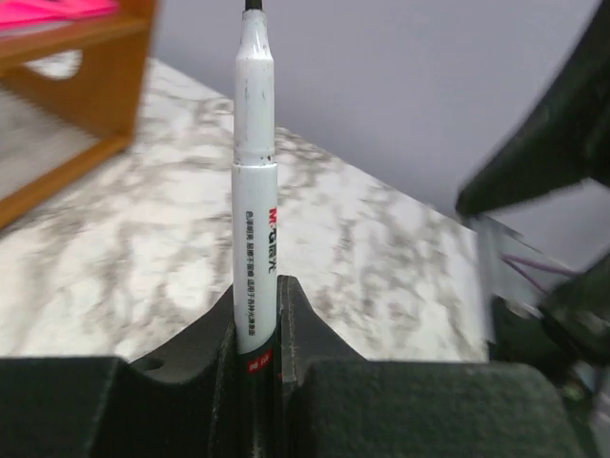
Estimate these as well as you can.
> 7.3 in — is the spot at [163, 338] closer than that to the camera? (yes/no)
no
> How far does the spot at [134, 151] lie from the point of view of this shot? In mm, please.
around 494 mm
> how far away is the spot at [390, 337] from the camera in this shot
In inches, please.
around 17.8 in
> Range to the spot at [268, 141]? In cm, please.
around 8.6 cm
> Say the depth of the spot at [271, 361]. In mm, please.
around 100 mm
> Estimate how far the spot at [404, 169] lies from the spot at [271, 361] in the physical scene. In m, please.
around 0.662 m
